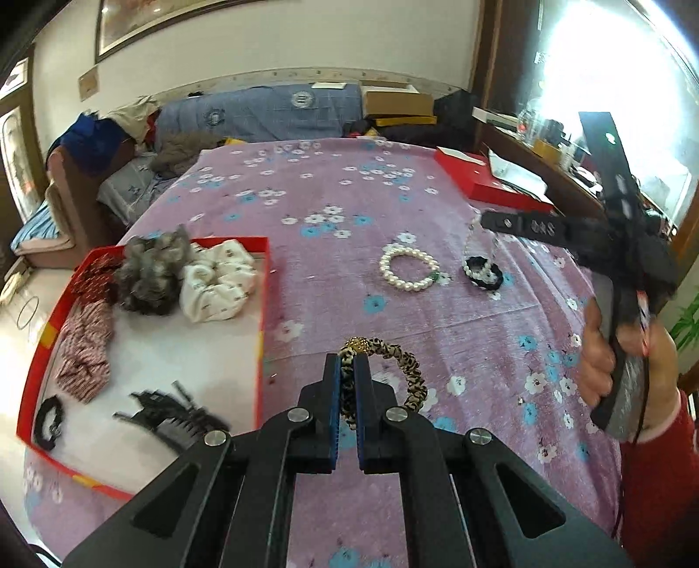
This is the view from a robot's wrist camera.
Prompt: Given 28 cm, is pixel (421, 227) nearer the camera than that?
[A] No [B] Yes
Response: [A] No

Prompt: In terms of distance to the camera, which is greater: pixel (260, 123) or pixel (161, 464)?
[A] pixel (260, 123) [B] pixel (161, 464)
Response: [A] pixel (260, 123)

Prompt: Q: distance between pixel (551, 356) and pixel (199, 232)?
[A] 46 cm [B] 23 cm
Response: [A] 46 cm

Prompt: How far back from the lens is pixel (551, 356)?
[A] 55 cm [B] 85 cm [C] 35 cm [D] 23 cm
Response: [D] 23 cm

